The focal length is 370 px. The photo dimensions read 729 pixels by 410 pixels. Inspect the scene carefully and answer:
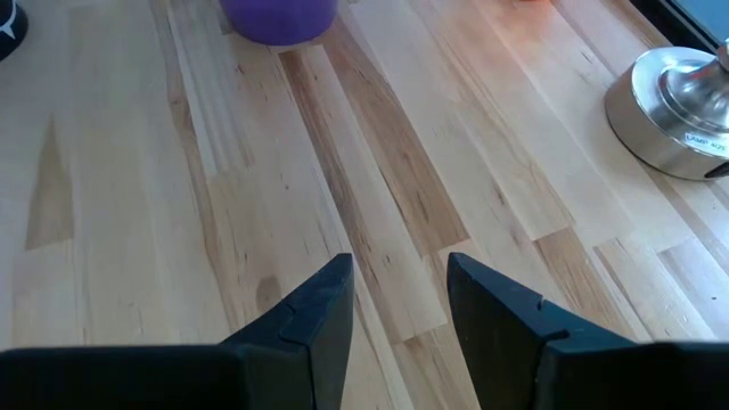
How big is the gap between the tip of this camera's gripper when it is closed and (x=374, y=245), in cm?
16.7

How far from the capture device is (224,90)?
1.073 ft

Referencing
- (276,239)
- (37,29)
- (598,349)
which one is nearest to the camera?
(598,349)

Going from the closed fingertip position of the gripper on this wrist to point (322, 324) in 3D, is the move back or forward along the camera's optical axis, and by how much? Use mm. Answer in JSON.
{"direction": "back", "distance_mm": 45}

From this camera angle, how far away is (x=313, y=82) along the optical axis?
33.9cm

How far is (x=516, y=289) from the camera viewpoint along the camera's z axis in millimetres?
79

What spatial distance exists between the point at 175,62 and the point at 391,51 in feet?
0.66

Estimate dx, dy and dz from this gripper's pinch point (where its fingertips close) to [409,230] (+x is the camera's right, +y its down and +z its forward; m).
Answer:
(0.018, 0.001, 0.173)

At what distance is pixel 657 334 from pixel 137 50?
0.49 m

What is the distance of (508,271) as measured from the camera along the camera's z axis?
27.4cm

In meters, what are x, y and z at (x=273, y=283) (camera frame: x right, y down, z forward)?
(-0.068, 0.054, 0.257)

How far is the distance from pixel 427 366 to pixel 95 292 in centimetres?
22.8

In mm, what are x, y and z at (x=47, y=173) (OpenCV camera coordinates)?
(-249, -24, 280)

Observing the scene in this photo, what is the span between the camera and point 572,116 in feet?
1.13

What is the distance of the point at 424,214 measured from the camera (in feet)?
0.95

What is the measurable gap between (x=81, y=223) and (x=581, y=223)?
381 millimetres

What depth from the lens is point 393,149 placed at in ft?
1.03

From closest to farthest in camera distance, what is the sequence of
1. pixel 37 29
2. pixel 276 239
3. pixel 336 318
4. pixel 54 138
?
pixel 336 318 → pixel 276 239 → pixel 54 138 → pixel 37 29

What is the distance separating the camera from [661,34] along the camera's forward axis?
407 millimetres

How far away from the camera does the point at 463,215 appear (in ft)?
0.95

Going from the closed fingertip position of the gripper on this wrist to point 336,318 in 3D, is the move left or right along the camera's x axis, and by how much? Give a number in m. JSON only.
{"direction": "left", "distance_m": 0.018}

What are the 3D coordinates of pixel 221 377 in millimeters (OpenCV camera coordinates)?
(-14, 16, 35)

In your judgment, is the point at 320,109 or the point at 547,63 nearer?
the point at 320,109

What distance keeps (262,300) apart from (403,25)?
0.30 meters

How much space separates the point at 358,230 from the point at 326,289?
0.20 meters

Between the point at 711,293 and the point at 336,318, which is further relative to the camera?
the point at 711,293

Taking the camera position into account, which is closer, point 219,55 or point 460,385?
point 460,385
